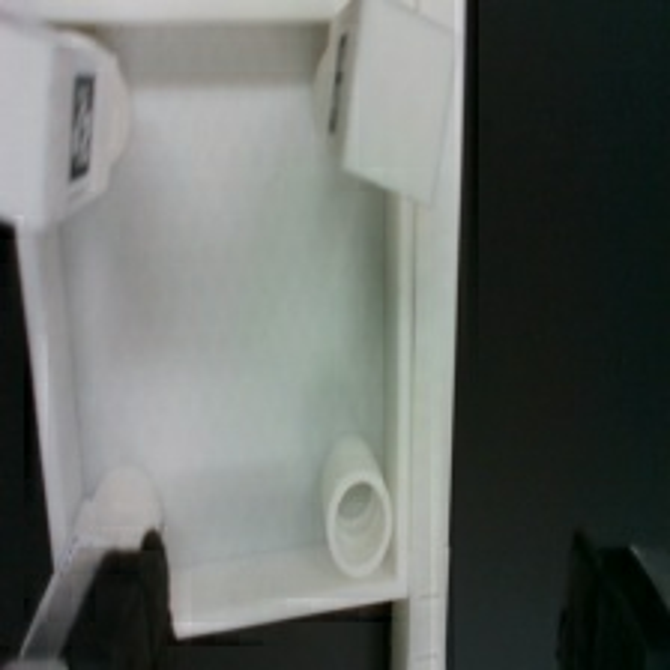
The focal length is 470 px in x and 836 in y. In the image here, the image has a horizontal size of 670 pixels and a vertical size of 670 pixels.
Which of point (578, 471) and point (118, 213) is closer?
point (118, 213)

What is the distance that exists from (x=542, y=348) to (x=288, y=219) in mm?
149

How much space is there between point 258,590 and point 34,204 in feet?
0.486

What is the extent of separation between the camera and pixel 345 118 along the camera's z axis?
14.6 cm

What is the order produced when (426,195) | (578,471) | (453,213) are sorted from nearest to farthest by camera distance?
(426,195) → (453,213) → (578,471)

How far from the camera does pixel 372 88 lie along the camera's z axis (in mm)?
141

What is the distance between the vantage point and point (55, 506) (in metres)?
0.206

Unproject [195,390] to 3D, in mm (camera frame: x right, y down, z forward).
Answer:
(-72, 17, 237)

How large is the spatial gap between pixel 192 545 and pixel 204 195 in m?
0.104

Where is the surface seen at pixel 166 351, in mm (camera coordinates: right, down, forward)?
(-85, 6, 232)

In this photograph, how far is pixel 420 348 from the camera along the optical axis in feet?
0.739

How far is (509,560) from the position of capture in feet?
0.936

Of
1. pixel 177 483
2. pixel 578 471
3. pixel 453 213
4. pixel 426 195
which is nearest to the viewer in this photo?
pixel 426 195

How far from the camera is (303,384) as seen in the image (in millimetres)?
246

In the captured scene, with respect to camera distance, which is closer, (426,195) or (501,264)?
(426,195)

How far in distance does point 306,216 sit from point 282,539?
0.327 feet

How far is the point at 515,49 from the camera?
0.240 metres

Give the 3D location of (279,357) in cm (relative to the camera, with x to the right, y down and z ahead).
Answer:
(-3.1, 0.8, 24.2)

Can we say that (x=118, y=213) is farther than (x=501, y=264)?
No

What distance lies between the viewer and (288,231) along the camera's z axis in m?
0.233

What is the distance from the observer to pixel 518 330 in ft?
0.866

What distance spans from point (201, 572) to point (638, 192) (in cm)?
26.5

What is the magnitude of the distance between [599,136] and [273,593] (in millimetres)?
219
